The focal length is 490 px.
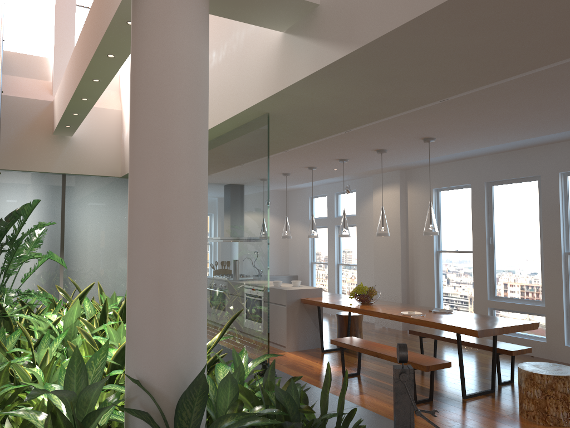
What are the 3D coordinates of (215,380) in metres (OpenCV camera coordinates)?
(-0.42, 0.99, 2.94)

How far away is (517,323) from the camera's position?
15.2ft

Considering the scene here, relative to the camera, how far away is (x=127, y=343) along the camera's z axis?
1963 millimetres

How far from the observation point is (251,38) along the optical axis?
116 inches

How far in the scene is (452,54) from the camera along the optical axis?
2.14 m

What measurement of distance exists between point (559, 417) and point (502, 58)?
3.13m

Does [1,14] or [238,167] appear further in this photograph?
[1,14]

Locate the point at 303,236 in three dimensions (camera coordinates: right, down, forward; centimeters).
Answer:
(42, 50, 1121)

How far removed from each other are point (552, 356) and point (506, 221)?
1828mm

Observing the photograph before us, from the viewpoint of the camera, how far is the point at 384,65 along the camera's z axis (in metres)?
2.26

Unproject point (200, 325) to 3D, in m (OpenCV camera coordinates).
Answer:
(-0.34, 0.45, 2.00)

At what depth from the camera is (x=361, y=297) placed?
6038mm

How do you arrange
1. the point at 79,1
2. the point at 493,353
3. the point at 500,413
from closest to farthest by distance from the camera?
the point at 500,413
the point at 493,353
the point at 79,1

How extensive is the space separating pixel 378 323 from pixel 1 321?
245 inches

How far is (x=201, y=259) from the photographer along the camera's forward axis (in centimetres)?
202

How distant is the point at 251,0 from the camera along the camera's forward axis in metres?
2.29

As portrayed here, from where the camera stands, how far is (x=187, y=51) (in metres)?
2.00

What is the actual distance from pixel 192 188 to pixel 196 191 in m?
0.02

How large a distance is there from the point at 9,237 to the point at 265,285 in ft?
8.88

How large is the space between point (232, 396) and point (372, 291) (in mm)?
4184

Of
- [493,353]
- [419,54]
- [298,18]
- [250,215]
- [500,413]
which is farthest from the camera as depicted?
[493,353]

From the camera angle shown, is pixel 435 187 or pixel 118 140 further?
pixel 435 187

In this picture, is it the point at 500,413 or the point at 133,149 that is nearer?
the point at 133,149
